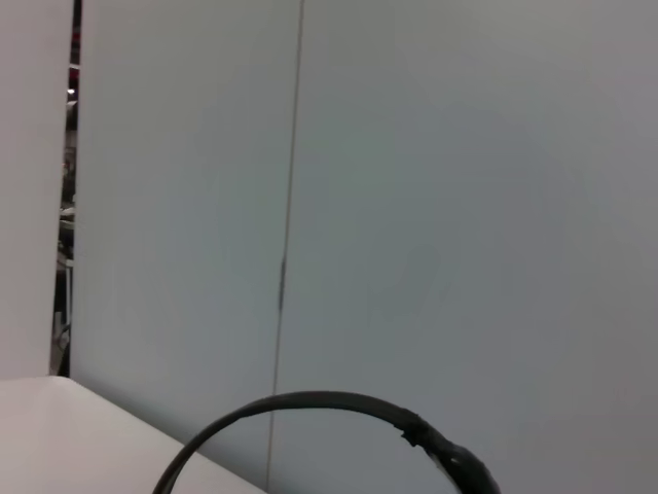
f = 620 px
Tell me the distance from the camera to the spot at pixel x=622, y=69.
[a] 227mm
[b] 343mm
[b] 343mm
Estimate the camera's range to the spot at pixel x=39, y=151.
[a] 350mm
[b] 721mm
[b] 721mm
How far back from the lens is the spot at pixel x=602, y=87?
[a] 73mm
[b] 350mm
[c] 159mm
[b] 350mm
How far from the camera would you say the spot at pixel x=126, y=253 is?
[a] 2474mm
[b] 377mm
[c] 706mm
[d] 1322mm
[c] 706mm
Which of the two, the spot at pixel x=635, y=458 or the spot at pixel x=193, y=41, is further from the camera?
[a] the spot at pixel x=635, y=458
[b] the spot at pixel x=193, y=41
[b] the spot at pixel x=193, y=41
What's the camera depth reading for the spot at pixel x=169, y=201?
[a] 1332mm
[b] 646mm
[b] 646mm
Please compute the straight-line distance between the spot at pixel x=602, y=87 and the spot at pixel x=193, y=41.
[a] 821mm
[b] 398mm
[b] 398mm
